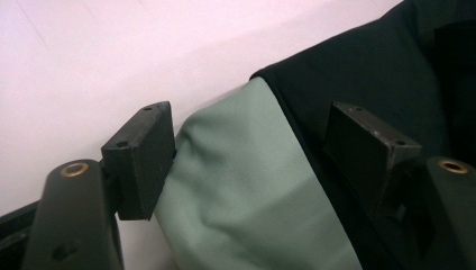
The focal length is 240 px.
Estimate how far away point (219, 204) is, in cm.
10.2
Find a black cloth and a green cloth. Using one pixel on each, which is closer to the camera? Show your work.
Black cloth: pixel (367, 70), depth ≈ 16.7 cm
Green cloth: pixel (245, 214), depth ≈ 10.0 cm
Compare the depths: 10.0 < 16.7
Closer: green cloth
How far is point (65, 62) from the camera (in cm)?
13.0
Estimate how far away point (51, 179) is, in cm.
6.7
